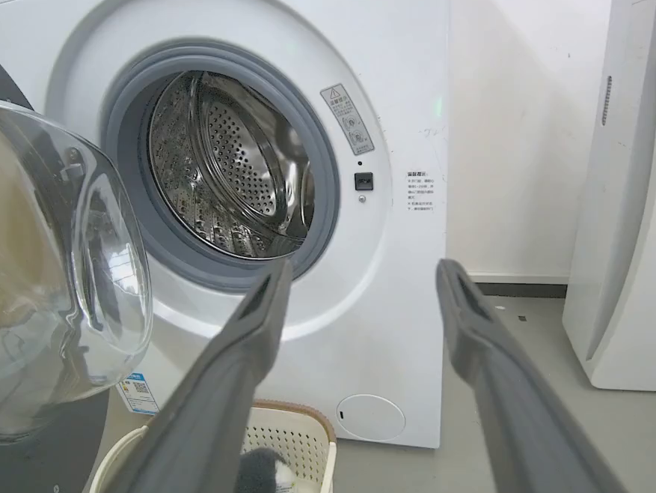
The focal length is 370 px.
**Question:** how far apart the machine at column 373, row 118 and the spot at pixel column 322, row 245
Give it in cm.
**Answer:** 17.7 centimeters

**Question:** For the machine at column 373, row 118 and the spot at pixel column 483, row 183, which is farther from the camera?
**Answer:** the spot at pixel column 483, row 183

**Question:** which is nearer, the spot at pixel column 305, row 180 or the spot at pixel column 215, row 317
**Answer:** the spot at pixel column 215, row 317

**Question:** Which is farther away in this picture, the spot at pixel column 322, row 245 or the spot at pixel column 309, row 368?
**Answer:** the spot at pixel column 309, row 368

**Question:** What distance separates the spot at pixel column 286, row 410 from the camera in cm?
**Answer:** 56.8 centimeters

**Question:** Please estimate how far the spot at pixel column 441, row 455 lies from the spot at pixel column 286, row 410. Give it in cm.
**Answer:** 28.6 centimeters

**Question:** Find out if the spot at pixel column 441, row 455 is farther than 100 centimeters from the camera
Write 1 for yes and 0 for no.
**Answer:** 0

